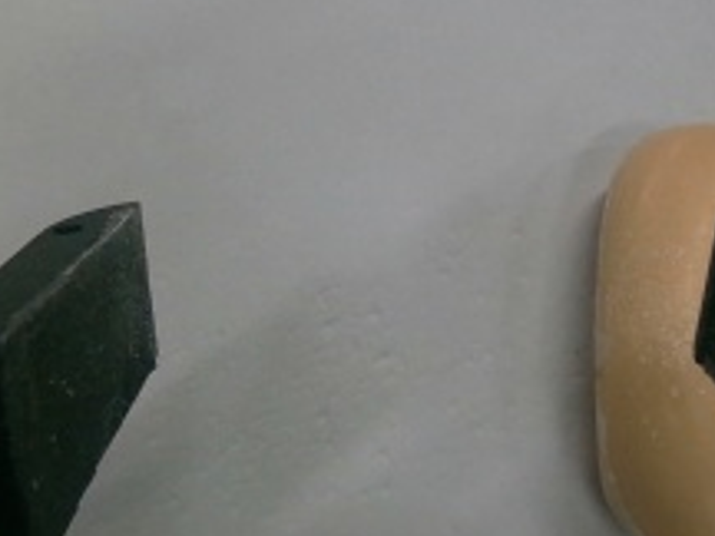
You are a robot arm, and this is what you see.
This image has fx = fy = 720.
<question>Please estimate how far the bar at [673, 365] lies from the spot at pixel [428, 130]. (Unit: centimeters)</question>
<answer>~7.3cm</answer>
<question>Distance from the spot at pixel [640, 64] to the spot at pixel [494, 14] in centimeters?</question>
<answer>~3.9cm</answer>
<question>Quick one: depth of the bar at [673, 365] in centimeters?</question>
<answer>~12.3cm</answer>
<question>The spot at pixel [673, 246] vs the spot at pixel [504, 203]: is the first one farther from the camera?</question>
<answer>Nope</answer>
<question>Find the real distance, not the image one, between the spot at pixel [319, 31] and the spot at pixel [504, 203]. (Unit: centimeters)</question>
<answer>~5.9cm</answer>
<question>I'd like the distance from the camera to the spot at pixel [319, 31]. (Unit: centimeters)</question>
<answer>~16.8cm</answer>
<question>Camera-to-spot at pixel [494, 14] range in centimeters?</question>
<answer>~17.8cm</answer>
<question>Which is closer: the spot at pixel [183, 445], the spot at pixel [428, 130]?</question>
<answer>The spot at pixel [183, 445]</answer>
